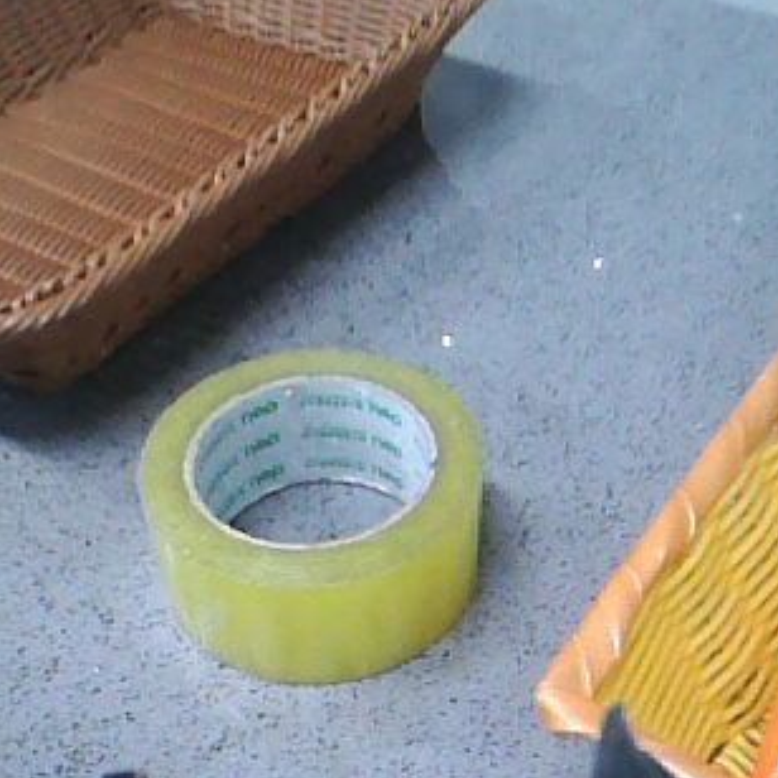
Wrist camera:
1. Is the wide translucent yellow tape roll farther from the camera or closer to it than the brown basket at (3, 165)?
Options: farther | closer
closer
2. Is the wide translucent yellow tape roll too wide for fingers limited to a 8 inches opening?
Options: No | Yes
No
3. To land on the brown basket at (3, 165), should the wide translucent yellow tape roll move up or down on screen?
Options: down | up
up
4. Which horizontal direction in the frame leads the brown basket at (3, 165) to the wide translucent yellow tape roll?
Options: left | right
right
